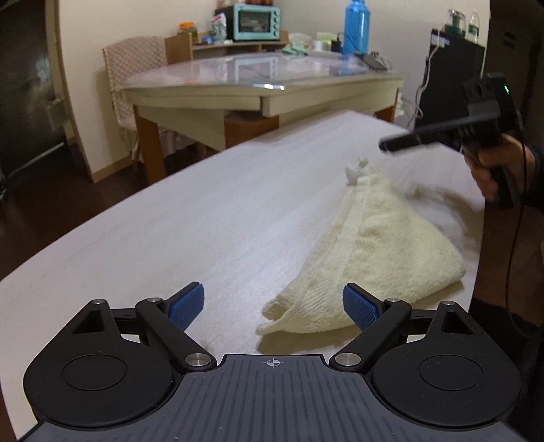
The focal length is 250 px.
| viewer distance to the spot at column 314, row 233 | 25 cm |
| viewer distance to the spot at column 226, row 128 | 48 cm |
| viewer distance to the spot at column 319, row 212 | 28 cm |
